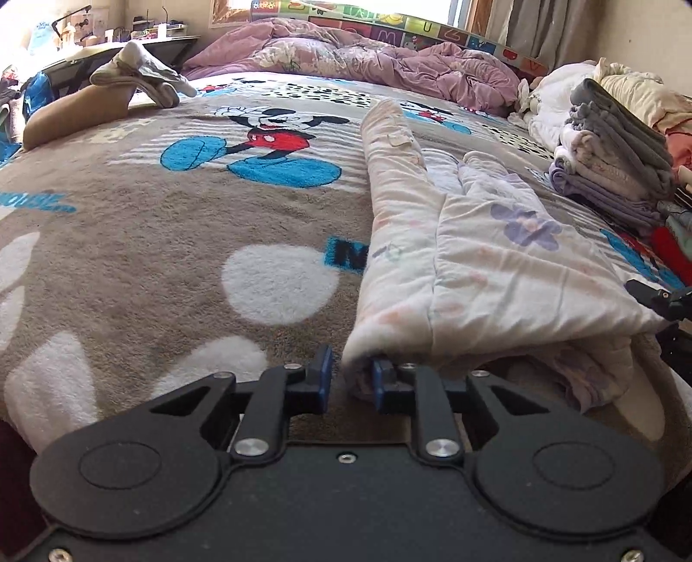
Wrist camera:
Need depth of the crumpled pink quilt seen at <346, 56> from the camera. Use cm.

122.7 cm.

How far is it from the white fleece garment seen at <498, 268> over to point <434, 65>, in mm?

1585 mm.

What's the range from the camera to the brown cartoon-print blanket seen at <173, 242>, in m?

0.200 m.

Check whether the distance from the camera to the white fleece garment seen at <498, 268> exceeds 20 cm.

No.

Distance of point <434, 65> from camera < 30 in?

No.

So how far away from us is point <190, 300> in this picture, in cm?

16.6 cm.

